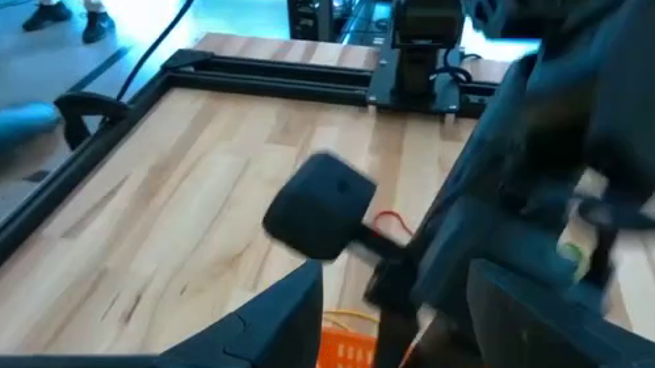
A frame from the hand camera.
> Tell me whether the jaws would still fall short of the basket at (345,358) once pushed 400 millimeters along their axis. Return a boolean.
False
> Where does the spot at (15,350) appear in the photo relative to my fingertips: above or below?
Below
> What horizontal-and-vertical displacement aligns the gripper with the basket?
Left: 22 millimeters, down: 155 millimeters
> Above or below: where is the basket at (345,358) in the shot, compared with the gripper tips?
Below
